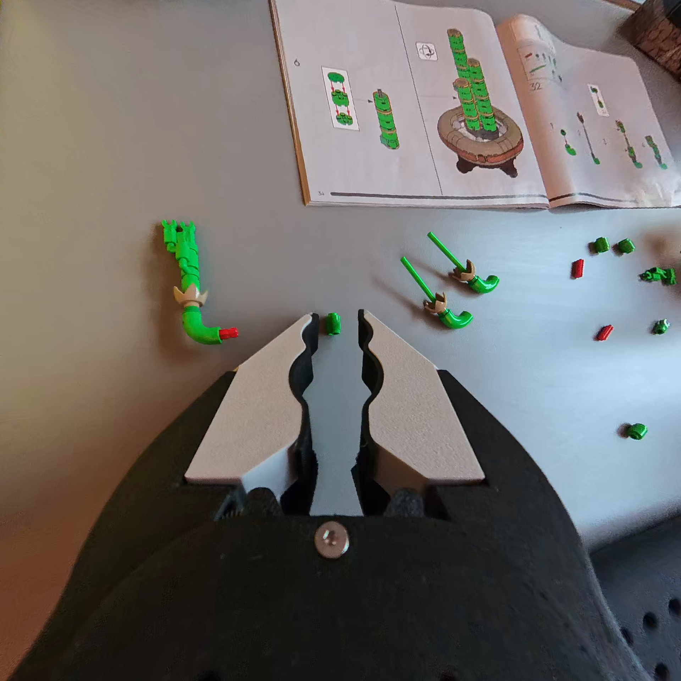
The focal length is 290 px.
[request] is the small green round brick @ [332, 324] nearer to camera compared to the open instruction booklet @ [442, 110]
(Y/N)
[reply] Y
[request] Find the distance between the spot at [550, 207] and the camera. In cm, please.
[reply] about 22.7 centimetres
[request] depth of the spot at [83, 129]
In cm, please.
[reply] about 14.4 centimetres
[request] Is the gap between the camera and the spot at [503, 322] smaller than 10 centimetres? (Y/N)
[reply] N
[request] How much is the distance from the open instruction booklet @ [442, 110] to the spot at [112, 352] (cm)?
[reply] about 26.6 centimetres
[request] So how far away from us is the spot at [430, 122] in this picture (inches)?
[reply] about 8.3 inches
